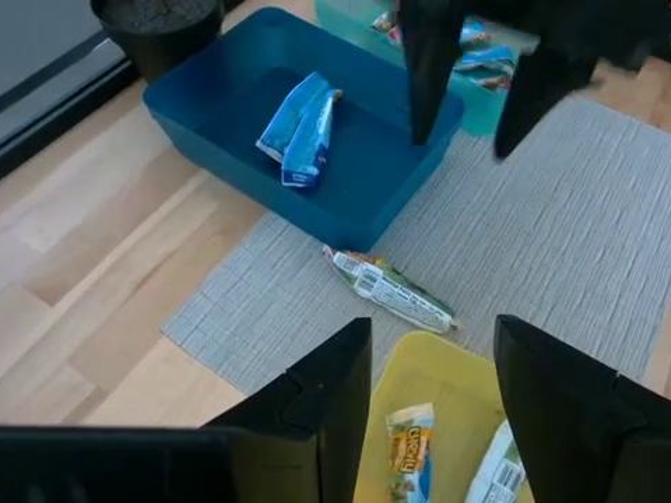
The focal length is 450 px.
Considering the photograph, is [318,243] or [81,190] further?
[81,190]

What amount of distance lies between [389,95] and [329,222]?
18.8 centimetres

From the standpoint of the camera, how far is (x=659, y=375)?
358 mm

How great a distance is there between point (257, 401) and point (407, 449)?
28.3 cm

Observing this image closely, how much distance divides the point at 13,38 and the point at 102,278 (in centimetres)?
218.0

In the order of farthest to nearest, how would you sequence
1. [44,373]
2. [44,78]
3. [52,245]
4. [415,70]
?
[44,78] → [52,245] → [44,373] → [415,70]

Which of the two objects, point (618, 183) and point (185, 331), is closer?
point (185, 331)

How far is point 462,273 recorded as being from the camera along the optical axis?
1.344 ft

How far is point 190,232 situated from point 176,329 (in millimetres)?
95

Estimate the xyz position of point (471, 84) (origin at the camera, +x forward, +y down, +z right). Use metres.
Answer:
(0.440, -0.166, 0.136)

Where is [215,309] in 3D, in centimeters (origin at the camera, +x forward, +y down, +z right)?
(39.9, 5.0, -10.2)

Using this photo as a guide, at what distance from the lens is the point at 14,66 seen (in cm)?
194.3

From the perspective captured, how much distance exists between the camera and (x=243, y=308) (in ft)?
1.31

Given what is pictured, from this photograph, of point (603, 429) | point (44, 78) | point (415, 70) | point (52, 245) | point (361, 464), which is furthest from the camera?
point (44, 78)

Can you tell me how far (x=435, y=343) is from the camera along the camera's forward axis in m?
0.32

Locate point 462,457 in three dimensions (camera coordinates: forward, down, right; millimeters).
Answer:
(329, 155, 95)

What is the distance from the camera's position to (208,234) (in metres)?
0.44

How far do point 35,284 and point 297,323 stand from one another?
0.23m

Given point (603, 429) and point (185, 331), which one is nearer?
point (603, 429)

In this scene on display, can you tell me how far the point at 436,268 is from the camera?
413mm

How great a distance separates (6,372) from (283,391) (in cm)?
40.2

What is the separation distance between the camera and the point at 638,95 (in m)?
0.53

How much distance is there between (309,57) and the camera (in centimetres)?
52.0
